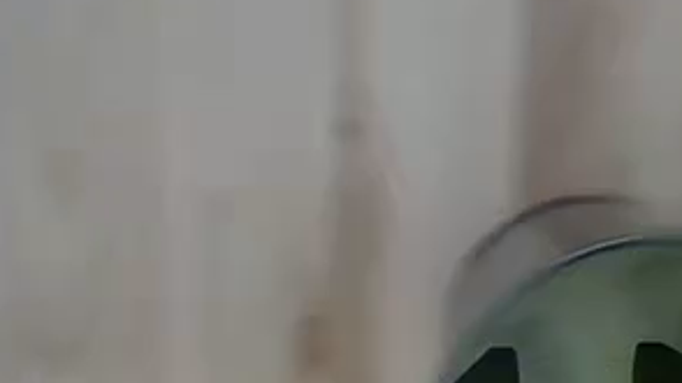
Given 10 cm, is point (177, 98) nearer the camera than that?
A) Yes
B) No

B

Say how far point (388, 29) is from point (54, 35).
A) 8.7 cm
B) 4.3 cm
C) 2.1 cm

A

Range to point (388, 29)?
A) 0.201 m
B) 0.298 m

A

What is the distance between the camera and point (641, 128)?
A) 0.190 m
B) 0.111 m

A

